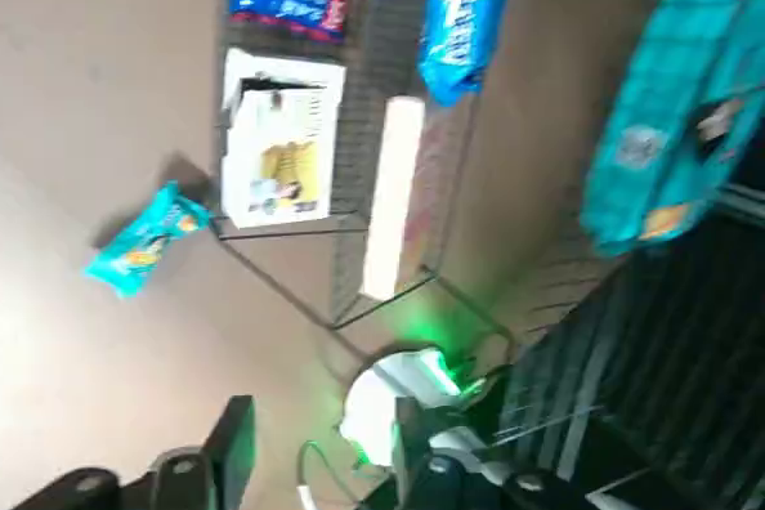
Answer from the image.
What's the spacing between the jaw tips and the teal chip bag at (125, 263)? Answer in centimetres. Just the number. 37.4
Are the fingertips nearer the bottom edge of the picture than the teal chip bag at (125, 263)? yes
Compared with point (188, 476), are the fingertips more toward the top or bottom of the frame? top
